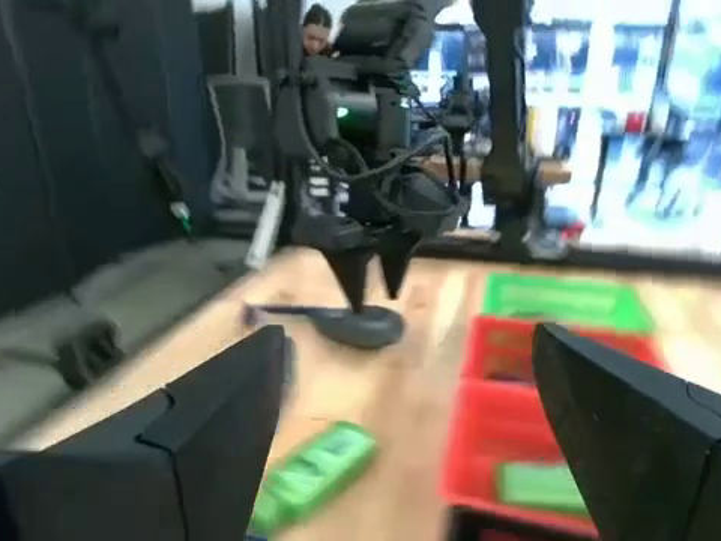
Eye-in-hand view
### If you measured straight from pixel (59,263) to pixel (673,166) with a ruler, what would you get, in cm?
442.7 cm

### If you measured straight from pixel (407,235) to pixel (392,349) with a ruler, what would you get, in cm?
12.1 cm

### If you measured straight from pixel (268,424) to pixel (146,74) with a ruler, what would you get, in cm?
293.3 cm

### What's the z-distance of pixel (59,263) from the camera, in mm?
2517 mm

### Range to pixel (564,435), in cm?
10.4 cm

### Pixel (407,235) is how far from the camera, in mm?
484 mm

